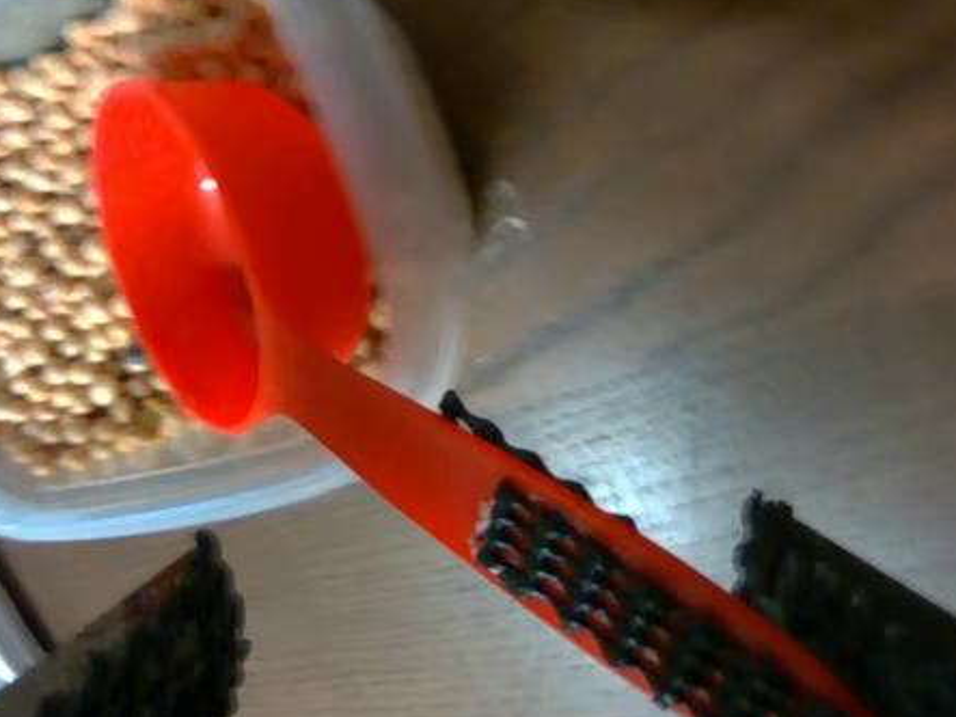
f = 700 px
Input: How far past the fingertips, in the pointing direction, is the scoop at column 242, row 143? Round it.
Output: 5 cm
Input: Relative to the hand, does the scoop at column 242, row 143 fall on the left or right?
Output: left
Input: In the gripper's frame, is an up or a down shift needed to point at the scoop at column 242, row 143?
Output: up
